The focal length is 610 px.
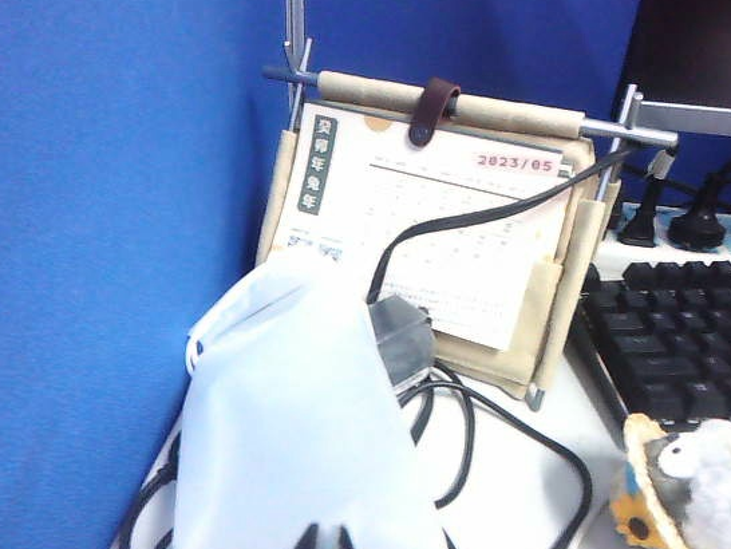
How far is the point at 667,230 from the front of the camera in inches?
18.54

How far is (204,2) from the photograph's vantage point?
0.32 m

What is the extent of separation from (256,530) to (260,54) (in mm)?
318

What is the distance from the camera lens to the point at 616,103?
1.239 ft

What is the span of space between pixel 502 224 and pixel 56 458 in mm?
242

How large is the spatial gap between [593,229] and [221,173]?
21.5 centimetres

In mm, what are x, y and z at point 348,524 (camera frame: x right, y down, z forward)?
(-6, 89, 214)

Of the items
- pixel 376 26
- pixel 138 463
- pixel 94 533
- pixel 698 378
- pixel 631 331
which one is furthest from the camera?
pixel 376 26

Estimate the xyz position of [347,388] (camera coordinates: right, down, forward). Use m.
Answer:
(-0.008, 0.051, 0.270)

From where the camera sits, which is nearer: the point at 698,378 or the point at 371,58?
the point at 698,378

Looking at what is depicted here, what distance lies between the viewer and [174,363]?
12.76 inches

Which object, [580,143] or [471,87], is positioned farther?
[471,87]

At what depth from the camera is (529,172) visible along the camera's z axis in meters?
0.33

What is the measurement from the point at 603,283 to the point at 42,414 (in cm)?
33.3

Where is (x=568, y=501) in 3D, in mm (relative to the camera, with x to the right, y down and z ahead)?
(99, 111, 292)

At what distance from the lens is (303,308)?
33.0cm

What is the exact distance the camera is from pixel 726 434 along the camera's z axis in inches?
9.91

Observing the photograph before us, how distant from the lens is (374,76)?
1.738 ft

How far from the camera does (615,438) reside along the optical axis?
32.8 cm

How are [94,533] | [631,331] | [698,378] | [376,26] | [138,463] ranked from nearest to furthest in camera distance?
[94,533], [138,463], [698,378], [631,331], [376,26]

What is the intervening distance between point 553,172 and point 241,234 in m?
0.21

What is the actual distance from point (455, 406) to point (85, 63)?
246 millimetres

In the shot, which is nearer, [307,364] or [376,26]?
[307,364]
